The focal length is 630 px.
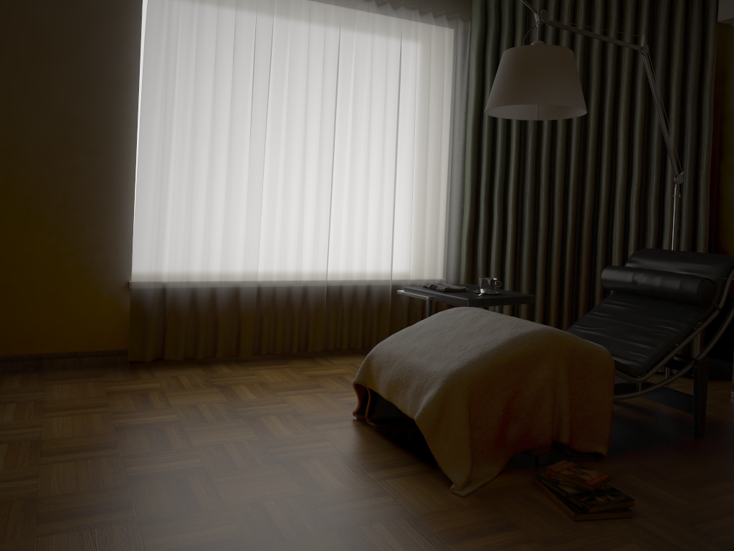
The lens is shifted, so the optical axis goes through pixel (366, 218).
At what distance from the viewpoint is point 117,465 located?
87.4 inches

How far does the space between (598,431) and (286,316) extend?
201 centimetres

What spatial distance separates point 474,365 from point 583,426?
0.57m

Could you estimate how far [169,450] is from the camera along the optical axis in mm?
2382

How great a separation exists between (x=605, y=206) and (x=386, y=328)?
162cm

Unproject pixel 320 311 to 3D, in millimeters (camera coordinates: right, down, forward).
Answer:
(-294, 584, 3969)

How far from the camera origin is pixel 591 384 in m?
2.49

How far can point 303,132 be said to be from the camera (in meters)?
3.88

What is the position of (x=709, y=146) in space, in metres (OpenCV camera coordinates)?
(2.09, -0.44, 3.86)

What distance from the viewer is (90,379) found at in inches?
129

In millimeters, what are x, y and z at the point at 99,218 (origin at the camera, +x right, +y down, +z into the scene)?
(-1471, 0, 3488)

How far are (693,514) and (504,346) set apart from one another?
78cm

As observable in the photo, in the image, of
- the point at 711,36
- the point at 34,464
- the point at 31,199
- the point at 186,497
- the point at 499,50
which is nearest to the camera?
the point at 186,497

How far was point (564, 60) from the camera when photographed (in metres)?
2.72

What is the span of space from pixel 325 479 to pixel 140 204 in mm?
1982

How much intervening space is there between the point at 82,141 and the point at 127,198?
0.38 metres

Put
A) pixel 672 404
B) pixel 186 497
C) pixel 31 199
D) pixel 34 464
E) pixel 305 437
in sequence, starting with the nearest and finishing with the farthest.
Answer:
1. pixel 186 497
2. pixel 34 464
3. pixel 305 437
4. pixel 672 404
5. pixel 31 199

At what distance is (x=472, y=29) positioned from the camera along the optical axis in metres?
4.36

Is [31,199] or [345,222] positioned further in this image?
[345,222]

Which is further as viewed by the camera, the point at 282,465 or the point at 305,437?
the point at 305,437

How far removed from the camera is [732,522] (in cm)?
200

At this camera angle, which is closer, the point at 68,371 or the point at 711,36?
the point at 68,371

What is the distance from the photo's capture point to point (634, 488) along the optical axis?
2219 mm
